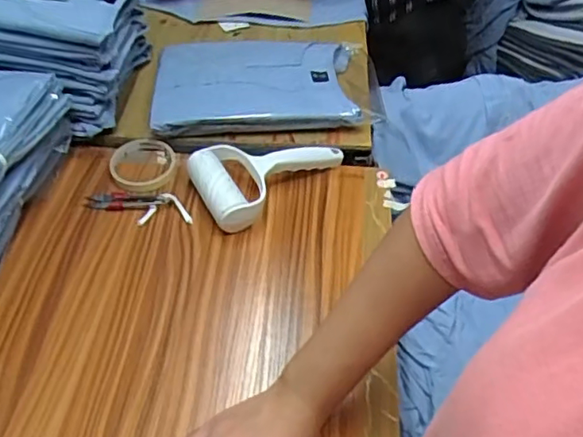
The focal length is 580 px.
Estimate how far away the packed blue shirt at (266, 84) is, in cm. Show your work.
Edges: (151, 103), (380, 92)
Actual size ≈ 32.8 cm
Apparent size = √((380 - 151)² + (103 - 92)²) = 229 px
Depth = focal length × actual size / apparent size = 580 × 32.8 / 229 = 83.1 cm
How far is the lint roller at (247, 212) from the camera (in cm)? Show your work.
Edges: (215, 223), (337, 148)
Actual size ≈ 17.3 cm
Apparent size = √((337 - 215)² + (223 - 148)²) = 143 px
Depth = focal length × actual size / apparent size = 580 × 17.3 / 143 = 70.2 cm
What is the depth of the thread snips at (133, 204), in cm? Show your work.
Edges: (88, 206), (185, 208)
Actual size ≈ 11.3 cm
Apparent size = √((185 - 88)² + (208 - 206)²) = 97 px
Depth = focal length × actual size / apparent size = 580 × 11.3 / 97 = 67.6 cm
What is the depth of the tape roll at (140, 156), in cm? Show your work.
Edges: (108, 165), (176, 165)
Actual size ≈ 8.5 cm
Apparent size = 176 - 108 = 68 px
Depth = focal length × actual size / apparent size = 580 × 8.5 / 68 = 72.5 cm
